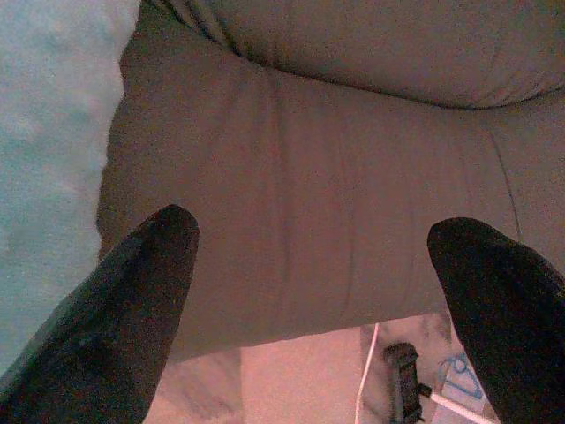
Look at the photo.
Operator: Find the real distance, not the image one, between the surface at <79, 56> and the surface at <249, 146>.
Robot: 10.1cm
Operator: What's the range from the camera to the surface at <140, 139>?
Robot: 18.0cm
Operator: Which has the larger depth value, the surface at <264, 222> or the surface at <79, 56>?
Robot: the surface at <264, 222>
